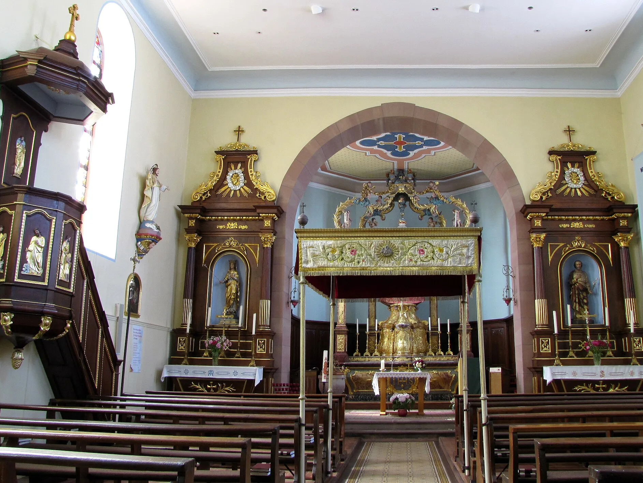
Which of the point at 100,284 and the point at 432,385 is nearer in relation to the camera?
the point at 100,284

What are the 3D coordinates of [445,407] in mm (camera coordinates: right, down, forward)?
(2811, 3779, 13384)

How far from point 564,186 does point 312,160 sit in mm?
4757

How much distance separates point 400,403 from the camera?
35.1 feet

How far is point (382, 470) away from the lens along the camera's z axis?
6545 millimetres

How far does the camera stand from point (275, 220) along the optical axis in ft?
35.8

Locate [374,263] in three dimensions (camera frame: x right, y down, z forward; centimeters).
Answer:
(48, 20, 533)

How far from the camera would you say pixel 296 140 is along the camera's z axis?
11442 mm

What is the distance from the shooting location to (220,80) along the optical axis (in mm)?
11710

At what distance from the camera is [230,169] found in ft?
37.0

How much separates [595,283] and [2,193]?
9517 millimetres

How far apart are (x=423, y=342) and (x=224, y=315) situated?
20.9 feet

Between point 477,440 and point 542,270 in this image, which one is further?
point 542,270

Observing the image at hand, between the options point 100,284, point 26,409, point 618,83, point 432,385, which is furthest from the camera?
point 432,385

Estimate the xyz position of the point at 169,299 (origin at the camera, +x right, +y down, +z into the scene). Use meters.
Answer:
(-2.72, 1.03, 10.51)

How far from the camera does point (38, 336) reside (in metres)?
5.47

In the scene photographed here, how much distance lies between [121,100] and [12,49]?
2770 millimetres

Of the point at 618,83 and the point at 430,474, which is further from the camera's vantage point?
the point at 618,83

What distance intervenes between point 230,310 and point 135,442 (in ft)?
24.6

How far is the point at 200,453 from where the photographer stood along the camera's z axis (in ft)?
11.6

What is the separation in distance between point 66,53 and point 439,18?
6.06 metres

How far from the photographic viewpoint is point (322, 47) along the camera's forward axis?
10.6 m

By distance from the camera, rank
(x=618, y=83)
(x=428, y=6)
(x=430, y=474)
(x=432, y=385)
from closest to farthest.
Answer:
(x=430, y=474)
(x=428, y=6)
(x=618, y=83)
(x=432, y=385)
